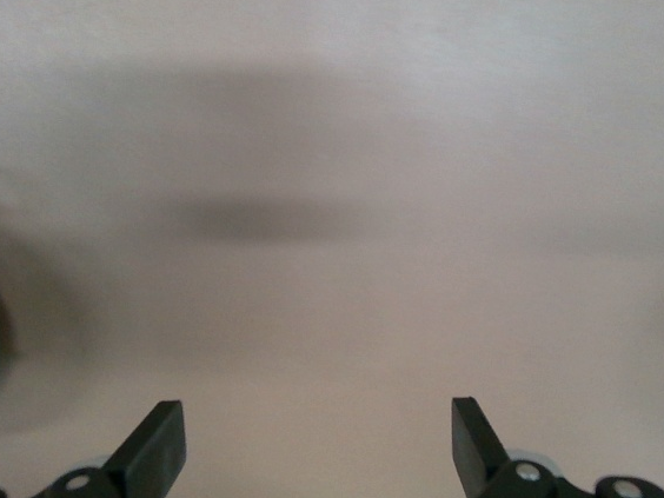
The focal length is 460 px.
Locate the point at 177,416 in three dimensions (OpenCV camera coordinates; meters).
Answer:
(-0.049, 0.053, 0.147)

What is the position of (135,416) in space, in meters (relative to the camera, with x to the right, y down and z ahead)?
(-0.207, 0.176, 0.491)

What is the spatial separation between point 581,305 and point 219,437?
1.281 ft

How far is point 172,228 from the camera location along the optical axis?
0.408 metres

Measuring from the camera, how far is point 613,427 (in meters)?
0.466

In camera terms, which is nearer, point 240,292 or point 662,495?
point 662,495

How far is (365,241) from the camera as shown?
1.317 feet

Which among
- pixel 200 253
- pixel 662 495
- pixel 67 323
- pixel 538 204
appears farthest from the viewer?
pixel 67 323

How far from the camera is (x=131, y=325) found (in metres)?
0.449

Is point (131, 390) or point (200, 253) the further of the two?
point (131, 390)

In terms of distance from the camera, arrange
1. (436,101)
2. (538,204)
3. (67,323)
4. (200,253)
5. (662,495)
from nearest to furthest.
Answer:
(662,495)
(436,101)
(538,204)
(200,253)
(67,323)

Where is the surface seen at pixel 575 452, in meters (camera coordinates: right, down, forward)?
(0.261, 0.219, 0.480)

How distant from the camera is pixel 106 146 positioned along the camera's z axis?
38.4 cm

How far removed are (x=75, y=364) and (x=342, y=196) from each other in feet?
1.057

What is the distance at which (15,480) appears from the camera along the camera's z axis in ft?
1.753

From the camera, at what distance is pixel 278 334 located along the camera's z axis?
0.442 metres

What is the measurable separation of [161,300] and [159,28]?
0.775ft

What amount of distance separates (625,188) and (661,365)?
0.632 feet

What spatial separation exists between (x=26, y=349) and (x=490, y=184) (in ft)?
1.551

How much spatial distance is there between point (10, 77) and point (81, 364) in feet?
0.896

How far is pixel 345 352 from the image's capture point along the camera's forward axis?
0.446m

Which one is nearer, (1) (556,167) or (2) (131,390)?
(1) (556,167)

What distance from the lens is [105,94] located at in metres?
0.367
